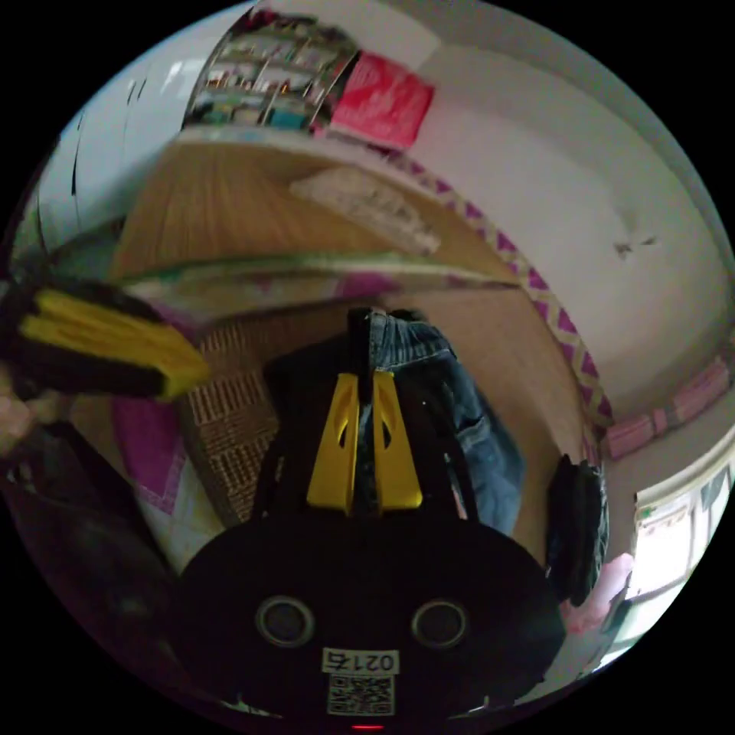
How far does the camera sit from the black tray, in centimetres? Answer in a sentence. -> I can't answer that: there isn't a black tray in the photo.
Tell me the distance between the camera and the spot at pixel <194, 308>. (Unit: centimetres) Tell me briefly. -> About 20.7 cm from the camera.
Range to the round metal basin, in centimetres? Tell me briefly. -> This photo doesn't show any round metal basin.
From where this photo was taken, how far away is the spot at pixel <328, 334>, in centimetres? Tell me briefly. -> Estimated at 28.2 cm.
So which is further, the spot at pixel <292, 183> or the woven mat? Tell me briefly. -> Farther: the spot at pixel <292, 183>
